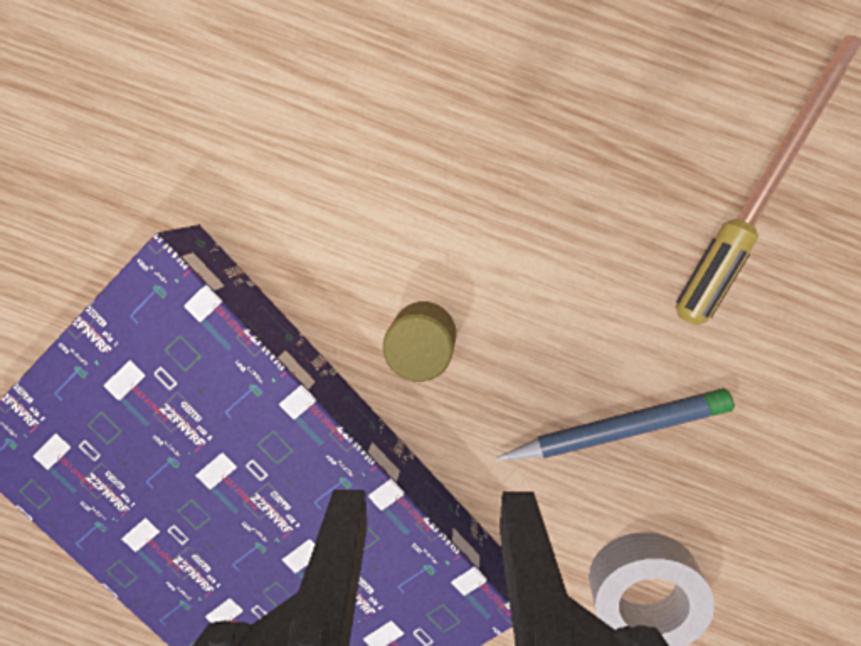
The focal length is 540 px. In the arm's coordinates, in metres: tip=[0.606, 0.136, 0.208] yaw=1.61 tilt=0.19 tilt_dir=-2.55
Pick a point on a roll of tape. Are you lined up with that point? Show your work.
Roll of tape: pixel (651, 561)
Where the gripper would land: (461, 349)
Offset right in the image ≈ 0.090 m
Offset up in the image ≈ -0.091 m
Image right, in the arm's axes = (cos(yaw), sin(yaw)) = (cos(1.61), sin(1.61)) = (-0.039, 0.999)
Image up, in the arm's axes = (-sin(yaw), cos(yaw)) = (-0.999, -0.039)
Move = offset right × image right + offset up × image up = 0.090 × (-0.039, 0.999) + (-0.091) × (-0.999, -0.039) = (0.087, 0.093) m
New position = tip + move = (0.606, 0.136) + (0.087, 0.093) = (0.693, 0.229) m
Distance to move = √(0.087² + 0.093²) = 0.127 m
Lined up (within 0.02 m)? 0.127 ≥ 0.02, so no
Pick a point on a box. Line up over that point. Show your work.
Box: pixel (229, 463)
Where the gripper would land: (461, 349)
Offset right in the image ≈ -0.099 m
Offset up in the image ≈ -0.045 m
Image right, in the arm's axes = (cos(yaw), sin(yaw)) = (cos(1.61), sin(1.61)) = (-0.039, 0.999)
Image up, in the arm's axes = (-sin(yaw), cos(yaw)) = (-0.999, -0.039)
Move = offset right × image right + offset up × image up = -0.099 × (-0.039, 0.999) + (-0.045) × (-0.999, -0.039) = (0.049, -0.097) m
New position = tip + move = (0.606, 0.136) + (0.049, -0.097) = (0.655, 0.039) m
Distance to move = √(0.049² + (-0.097)²) = 0.109 m
Lined up to begin with (within 0.02 m)? 0.109 ≥ 0.02, so no
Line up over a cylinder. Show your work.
Cylinder: pixel (419, 342)
Where the gripper would land: (461, 349)
Offset right in the image ≈ -0.017 m
Offset up in the image ≈ 0.011 m
Image right, in the arm's axes = (cos(yaw), sin(yaw)) = (cos(1.61), sin(1.61)) = (-0.039, 0.999)
Image up, in the arm's axes = (-sin(yaw), cos(yaw)) = (-0.999, -0.039)
Move = offset right × image right + offset up × image up = -0.017 × (-0.039, 0.999) + 0.011 × (-0.999, -0.039) = (-0.010, -0.017) m
New position = tip + move = (0.606, 0.136) + (-0.010, -0.017) = (0.596, 0.119) m
Distance to move = √((-0.010)² + (-0.017)²) = 0.01972 m
Lined up to begin with (within 0.02 m)? 0.01972 < 0.02, so yes
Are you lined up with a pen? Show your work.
Pen: pixel (626, 426)
Where the gripper would land: (461, 349)
Offset right in the image ≈ 0.074 m
Offset up in the image ≈ -0.029 m
Image right, in the arm's axes = (cos(yaw), sin(yaw)) = (cos(1.61), sin(1.61)) = (-0.039, 0.999)
Image up, in the arm's axes = (-sin(yaw), cos(yaw)) = (-0.999, -0.039)
Move = offset right × image right + offset up × image up = 0.074 × (-0.039, 0.999) + (-0.029) × (-0.999, -0.039) = (0.026, 0.075) m
New position = tip + move = (0.606, 0.136) + (0.026, 0.075) = (0.632, 0.211) m
Distance to move = √(0.026² + 0.075²) = 0.079 m
Lined up (within 0.02 m)? 0.079 ≥ 0.02, so no
